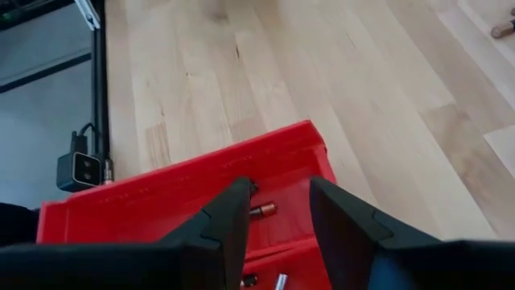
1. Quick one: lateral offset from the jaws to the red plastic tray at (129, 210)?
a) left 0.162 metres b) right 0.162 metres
a)
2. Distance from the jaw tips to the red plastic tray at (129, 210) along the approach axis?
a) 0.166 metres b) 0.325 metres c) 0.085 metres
a)
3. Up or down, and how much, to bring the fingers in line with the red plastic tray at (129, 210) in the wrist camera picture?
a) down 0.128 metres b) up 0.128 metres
a)
